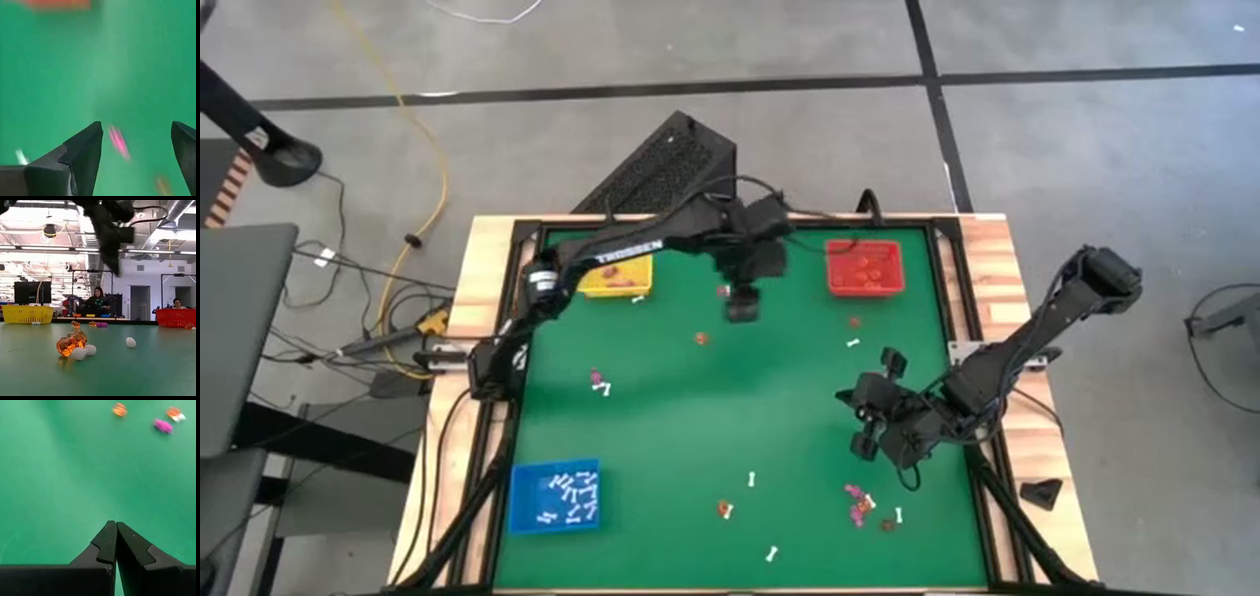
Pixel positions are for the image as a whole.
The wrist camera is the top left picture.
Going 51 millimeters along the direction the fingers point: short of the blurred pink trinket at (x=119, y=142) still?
yes
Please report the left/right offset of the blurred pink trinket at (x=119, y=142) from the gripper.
left by 1.3 centimeters
